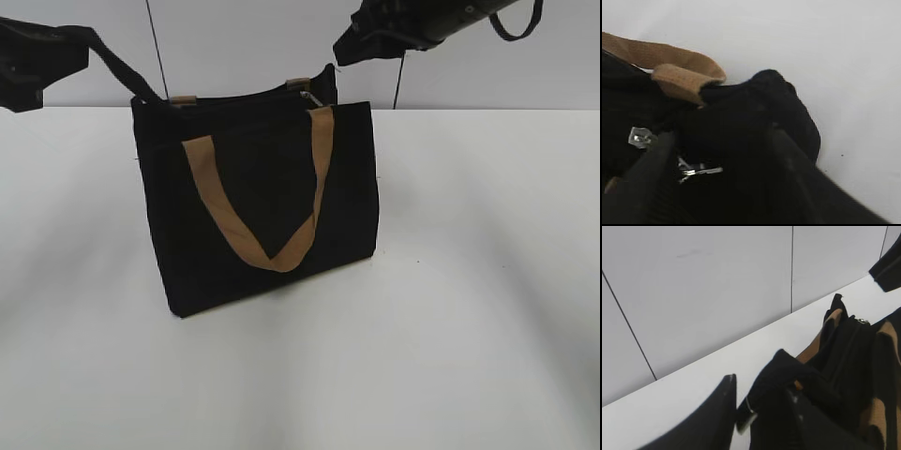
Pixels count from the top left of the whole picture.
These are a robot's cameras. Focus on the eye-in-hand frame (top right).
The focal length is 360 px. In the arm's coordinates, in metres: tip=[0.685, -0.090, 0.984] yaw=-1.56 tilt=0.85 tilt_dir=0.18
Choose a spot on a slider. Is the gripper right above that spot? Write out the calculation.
Slider: pixel (642, 136)
Spot straight below the gripper: (763, 210)
Gap right in the picture ≈ -0.037 m
Gap up in the picture ≈ 0.016 m
Picture right, in the arm's axes = (cos(yaw), sin(yaw)) = (cos(-1.56), sin(-1.56)) = (0.011, -1.000)
Picture up, in the arm's axes = (-sin(yaw), cos(yaw)) = (1.000, 0.011)
Move = gap right × picture right + gap up × picture up = -0.037 × (0.011, -1.000) + 0.016 × (1.000, 0.011) = (0.016, 0.037) m
Goal = tip + move = (0.685, -0.090) + (0.016, 0.037) = (0.701, -0.053) m
Length of the move = √(0.016² + 0.037²) = 0.040 m
Lined up (within 0.02 m)? 0.040 ≥ 0.02, so no
